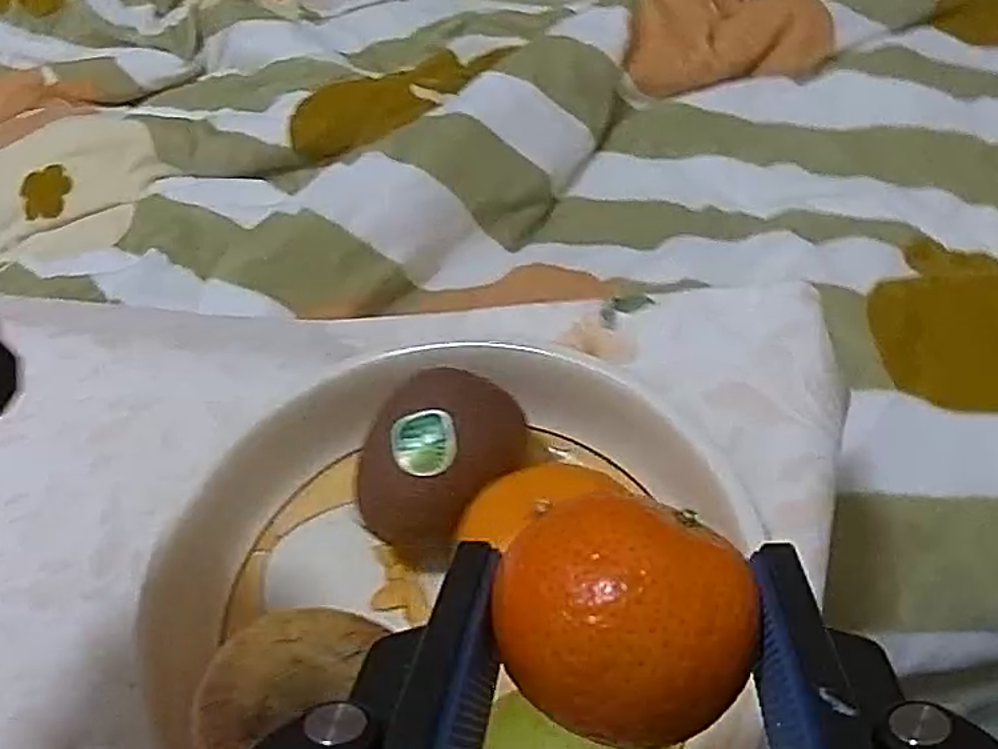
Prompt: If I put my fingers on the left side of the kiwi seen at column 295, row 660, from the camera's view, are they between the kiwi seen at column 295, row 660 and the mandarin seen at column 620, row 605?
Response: No

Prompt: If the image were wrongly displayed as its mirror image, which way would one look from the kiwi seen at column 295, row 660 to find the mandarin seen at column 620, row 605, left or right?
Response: Left

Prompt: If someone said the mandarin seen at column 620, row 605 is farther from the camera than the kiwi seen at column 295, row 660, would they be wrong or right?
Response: Wrong

